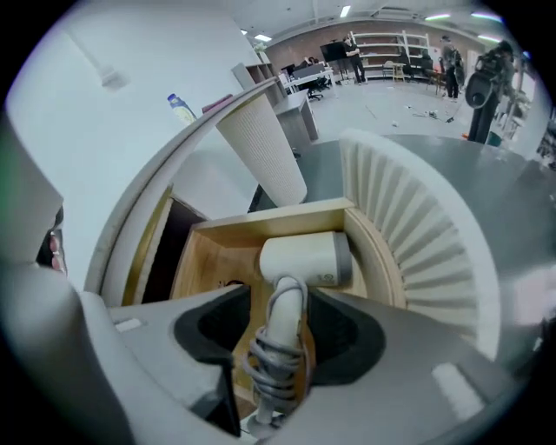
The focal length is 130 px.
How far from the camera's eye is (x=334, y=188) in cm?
95.4

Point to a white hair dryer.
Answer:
(304,259)

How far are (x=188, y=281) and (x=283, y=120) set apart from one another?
1515mm

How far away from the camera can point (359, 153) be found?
0.084 metres

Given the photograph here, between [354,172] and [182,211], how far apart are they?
264 millimetres

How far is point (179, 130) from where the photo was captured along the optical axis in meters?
0.539

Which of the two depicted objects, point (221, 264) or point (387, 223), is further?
point (221, 264)

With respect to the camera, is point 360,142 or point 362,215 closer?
point 360,142

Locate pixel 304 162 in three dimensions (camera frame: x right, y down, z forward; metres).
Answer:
(0.249, -0.598, 1.237)

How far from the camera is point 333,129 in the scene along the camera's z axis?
5.571 feet

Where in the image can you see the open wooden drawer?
(208, 261)

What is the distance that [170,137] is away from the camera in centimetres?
50.6

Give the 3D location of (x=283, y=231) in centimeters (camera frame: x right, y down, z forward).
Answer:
(0.6, 1.4, 18.6)

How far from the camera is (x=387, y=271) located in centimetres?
8.7

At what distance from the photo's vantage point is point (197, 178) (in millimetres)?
758

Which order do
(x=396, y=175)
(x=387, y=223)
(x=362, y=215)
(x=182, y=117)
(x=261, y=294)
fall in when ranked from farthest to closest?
(x=182, y=117) > (x=261, y=294) > (x=362, y=215) > (x=387, y=223) > (x=396, y=175)

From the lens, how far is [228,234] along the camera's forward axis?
0.224 m

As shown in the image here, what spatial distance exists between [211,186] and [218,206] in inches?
5.98

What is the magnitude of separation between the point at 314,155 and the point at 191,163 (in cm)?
111.3
